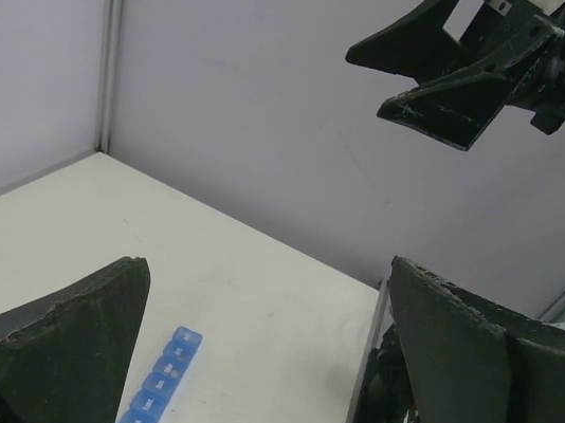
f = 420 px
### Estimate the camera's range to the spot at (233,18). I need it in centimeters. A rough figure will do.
It's about 76 centimeters away.

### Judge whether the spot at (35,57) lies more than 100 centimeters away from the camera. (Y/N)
N

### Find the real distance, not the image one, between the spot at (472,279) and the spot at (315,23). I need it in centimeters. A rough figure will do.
Close to 57 centimeters.

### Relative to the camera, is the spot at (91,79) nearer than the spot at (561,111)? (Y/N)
N

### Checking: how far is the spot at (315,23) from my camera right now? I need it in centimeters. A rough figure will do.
Close to 72 centimeters.

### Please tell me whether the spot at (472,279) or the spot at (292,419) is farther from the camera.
The spot at (472,279) is further.

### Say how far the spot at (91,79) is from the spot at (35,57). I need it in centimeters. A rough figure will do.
Roughly 15 centimeters in a straight line.

